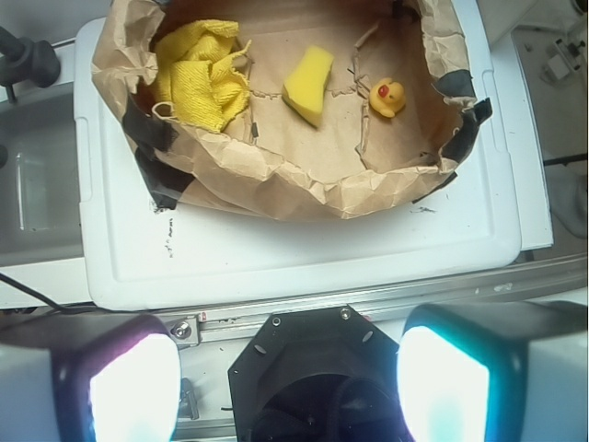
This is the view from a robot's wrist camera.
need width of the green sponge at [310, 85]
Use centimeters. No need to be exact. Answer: About 4 cm.
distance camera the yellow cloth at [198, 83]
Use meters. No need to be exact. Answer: About 0.24 m.
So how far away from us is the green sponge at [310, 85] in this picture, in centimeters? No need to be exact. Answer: About 26 cm.
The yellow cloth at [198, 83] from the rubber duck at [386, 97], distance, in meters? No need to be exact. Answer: About 0.16 m.
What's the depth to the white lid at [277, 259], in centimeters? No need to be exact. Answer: About 28 cm.
